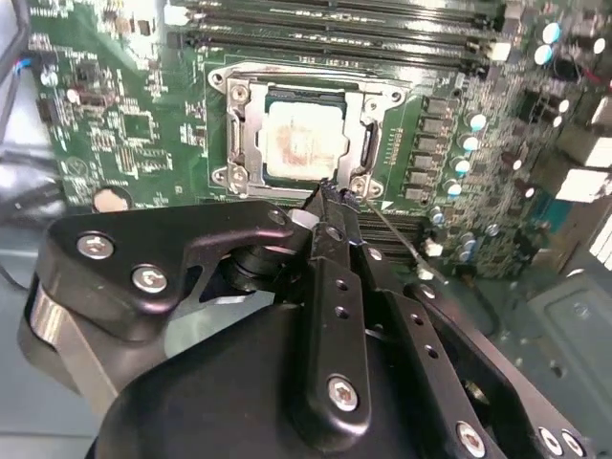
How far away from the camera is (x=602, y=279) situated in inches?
7.76

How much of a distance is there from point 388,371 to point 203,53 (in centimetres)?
17.4

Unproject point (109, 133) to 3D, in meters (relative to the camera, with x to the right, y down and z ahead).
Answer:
(-0.109, -0.053, 0.212)

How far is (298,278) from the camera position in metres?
0.11

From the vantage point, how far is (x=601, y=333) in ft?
0.59

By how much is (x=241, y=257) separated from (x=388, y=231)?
15.7cm

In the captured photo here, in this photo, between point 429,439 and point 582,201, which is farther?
point 582,201

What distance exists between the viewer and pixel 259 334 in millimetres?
75

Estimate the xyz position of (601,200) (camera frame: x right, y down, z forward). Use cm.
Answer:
(15.9, -1.5, 20.1)

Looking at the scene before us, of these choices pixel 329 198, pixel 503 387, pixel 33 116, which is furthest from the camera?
pixel 33 116

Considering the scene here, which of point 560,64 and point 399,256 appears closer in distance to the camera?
point 560,64

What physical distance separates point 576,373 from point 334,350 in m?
0.17

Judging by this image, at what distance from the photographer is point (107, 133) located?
0.21 m

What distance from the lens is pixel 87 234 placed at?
0.232 feet

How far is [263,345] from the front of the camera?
0.07m

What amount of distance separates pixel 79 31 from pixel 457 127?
20.1 centimetres

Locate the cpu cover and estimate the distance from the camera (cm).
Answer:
(251, 123), 20.1 cm

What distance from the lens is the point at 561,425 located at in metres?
0.08
